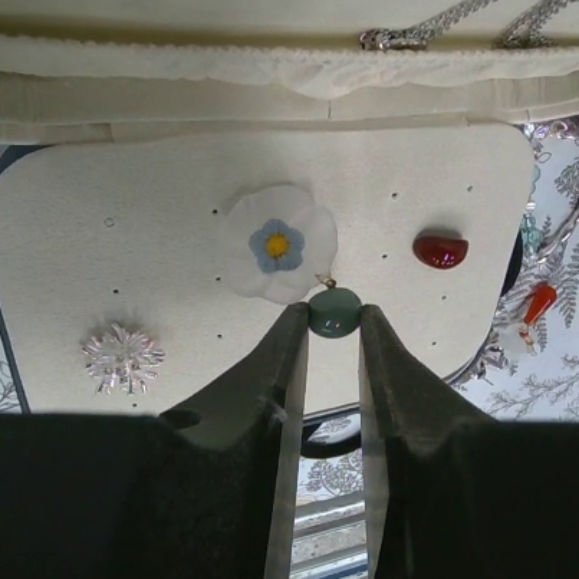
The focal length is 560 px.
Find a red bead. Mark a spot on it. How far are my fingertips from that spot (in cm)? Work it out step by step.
Where the fingertips would meet: pixel (326, 318), depth ≈ 14.9 cm
Red bead: pixel (438, 252), depth ≈ 17.2 cm
Ahead = object depth − fingertip depth = 17.2 − 14.9 = 2.3 cm
Right of the fingertips ≈ 3.4 cm
Down from the fingertips ≈ -1.8 cm
Total distance = √(ahead² + right² + down²) = √(2.3² + 3.4² + (-1.8)²) = 4.5 cm
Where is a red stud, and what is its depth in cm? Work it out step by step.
Location: (543, 298)
Opposite edges: (526, 315), (554, 287)
Span in pixels = √((554 − 526)² + (315 − 287)²) = 40 px
True span ≈ 1.8 cm
Depth = focal length × true span / span in pixels = 560 × 1.8 / 40 = 25.2 cm
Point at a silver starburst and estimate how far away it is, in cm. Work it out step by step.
Location: (122, 357)
Opposite edges: (83, 349), (156, 374)
Span in pixels = √((156 − 83)² + (374 − 349)²) = 77 px
True span ≈ 2.1 cm
Depth = focal length × true span / span in pixels = 560 × 2.1 / 77 = 15.3 cm
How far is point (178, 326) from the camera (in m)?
0.156
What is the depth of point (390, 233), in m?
0.167
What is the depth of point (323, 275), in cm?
15.5
